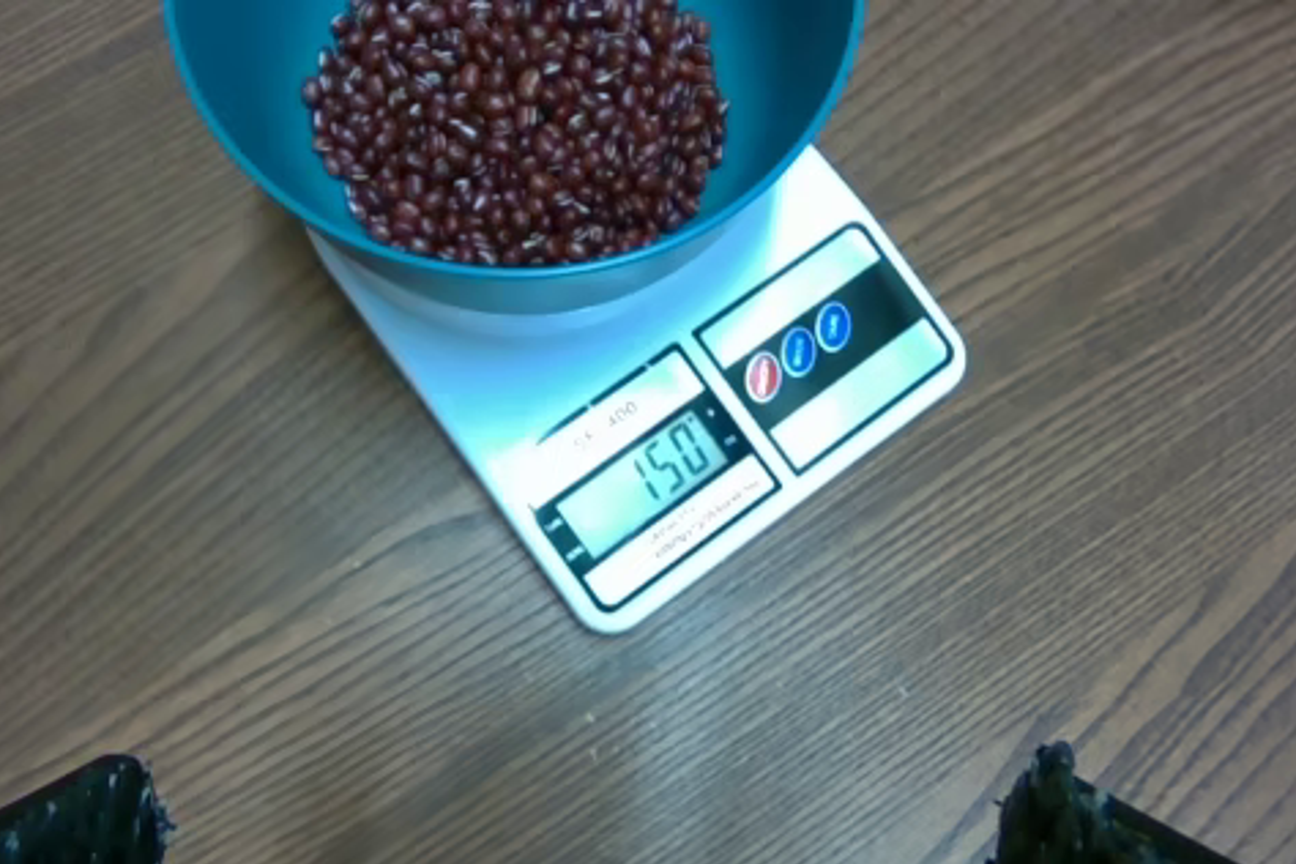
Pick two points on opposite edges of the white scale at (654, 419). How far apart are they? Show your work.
Actual span ≈ 15.0 cm
Opposite edges: (458, 446), (837, 177)
Apparent span = √((837 − 458)² + (446 − 177)²) = 465 px
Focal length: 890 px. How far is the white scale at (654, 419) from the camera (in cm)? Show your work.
Depth = focal length × actual span ÷ apparent span = 890 × 15.0 ÷ 465 = 28.7 cm
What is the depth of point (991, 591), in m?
0.284
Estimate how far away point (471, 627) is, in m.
0.278
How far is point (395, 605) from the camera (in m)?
0.279
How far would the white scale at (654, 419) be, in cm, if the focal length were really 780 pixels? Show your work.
Depth = focal length × actual span ÷ apparent span = 780 × 15.0 ÷ 465 = 25.2 cm
